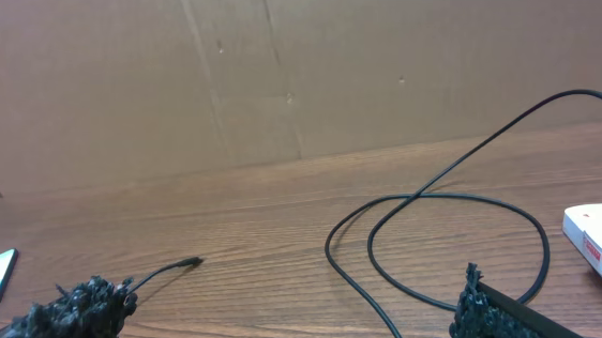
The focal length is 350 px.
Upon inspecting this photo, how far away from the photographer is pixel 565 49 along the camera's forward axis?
50.5 centimetres

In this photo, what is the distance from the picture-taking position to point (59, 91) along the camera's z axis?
70.5 cm

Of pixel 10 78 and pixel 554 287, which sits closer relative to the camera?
pixel 554 287

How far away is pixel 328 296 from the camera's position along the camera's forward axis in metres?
0.338

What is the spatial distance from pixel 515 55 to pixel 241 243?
1.583 ft

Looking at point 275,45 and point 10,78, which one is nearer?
point 275,45

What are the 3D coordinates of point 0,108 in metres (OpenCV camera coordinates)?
(-0.674, -0.136, 0.757)

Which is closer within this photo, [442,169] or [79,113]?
[442,169]

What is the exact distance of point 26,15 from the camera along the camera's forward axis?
2.121 ft

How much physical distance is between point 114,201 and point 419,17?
25.26 inches

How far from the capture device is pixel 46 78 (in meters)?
0.698

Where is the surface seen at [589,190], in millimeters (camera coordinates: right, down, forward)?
(321, 24, 391)

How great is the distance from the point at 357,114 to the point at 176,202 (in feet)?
1.163

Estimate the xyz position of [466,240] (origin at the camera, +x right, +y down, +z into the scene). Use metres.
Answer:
(0.172, 0.074, 0.365)

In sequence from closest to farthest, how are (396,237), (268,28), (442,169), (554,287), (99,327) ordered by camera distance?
(99,327) → (554,287) → (396,237) → (442,169) → (268,28)

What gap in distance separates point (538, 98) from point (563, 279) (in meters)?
0.346

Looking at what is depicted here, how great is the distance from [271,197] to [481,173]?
30.2 cm

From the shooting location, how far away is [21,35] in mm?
667

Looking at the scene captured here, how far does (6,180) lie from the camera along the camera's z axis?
85.2 cm

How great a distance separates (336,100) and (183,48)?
0.288 m

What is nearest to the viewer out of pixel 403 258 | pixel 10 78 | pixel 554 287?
pixel 554 287

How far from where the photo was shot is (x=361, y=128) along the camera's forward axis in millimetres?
615

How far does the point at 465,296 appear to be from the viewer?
3.72 inches
